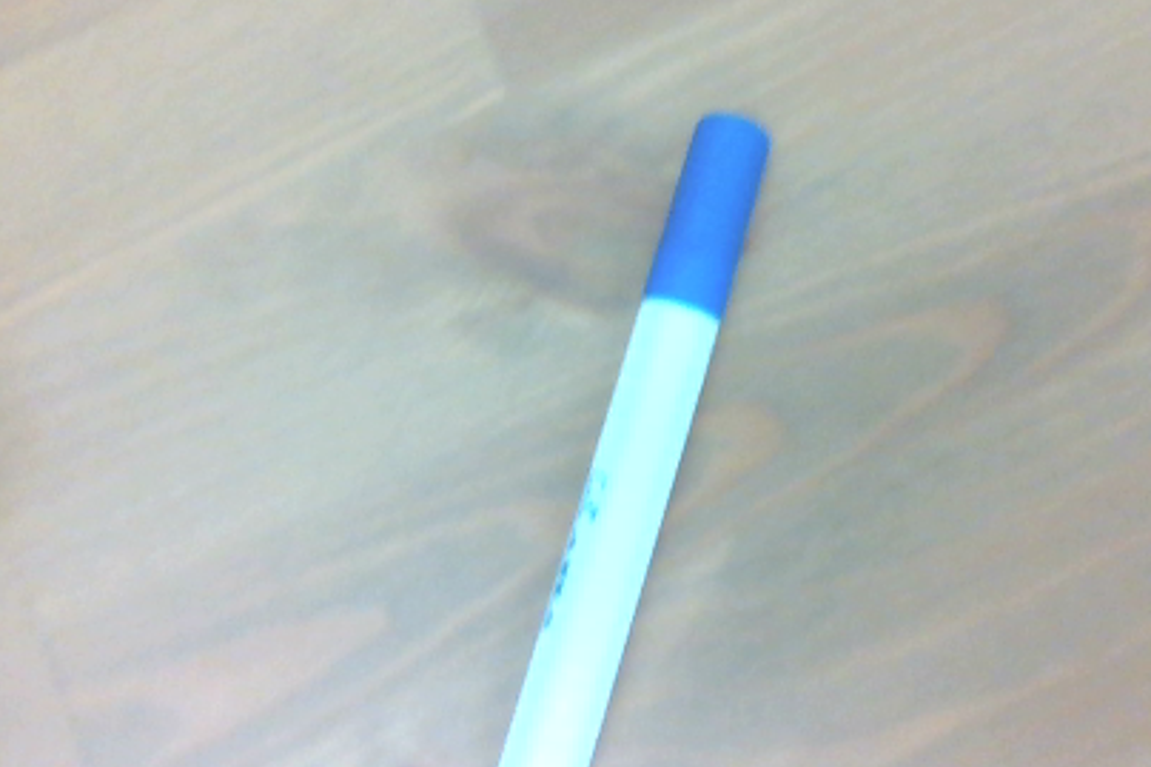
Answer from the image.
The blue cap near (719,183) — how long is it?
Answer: 36 mm
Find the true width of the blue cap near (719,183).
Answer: 14 mm
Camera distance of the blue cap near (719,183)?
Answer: 318 mm
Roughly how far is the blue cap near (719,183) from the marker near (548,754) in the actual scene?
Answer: 106 mm
